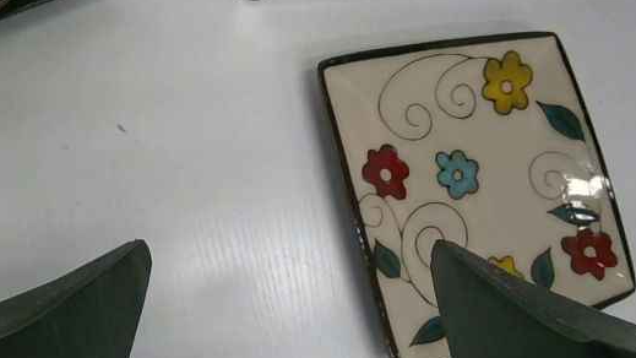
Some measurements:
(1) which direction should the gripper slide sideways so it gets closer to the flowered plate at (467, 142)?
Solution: Right.
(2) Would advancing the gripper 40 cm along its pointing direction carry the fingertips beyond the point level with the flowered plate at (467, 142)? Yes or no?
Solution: Yes.
